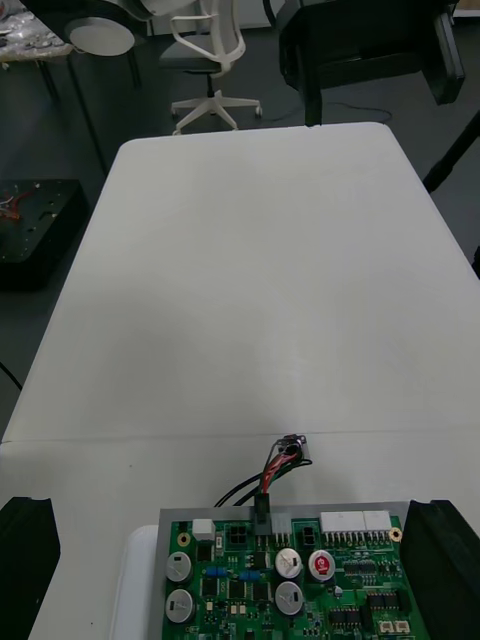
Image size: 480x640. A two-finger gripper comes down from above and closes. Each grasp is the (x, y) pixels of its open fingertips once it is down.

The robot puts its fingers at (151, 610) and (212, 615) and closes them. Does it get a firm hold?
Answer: Yes

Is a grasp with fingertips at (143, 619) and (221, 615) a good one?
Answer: Yes

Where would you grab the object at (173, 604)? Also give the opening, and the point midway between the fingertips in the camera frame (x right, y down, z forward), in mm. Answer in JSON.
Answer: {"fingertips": [[158, 600], [206, 617]], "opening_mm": 35, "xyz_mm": [-36, 195, 264]}

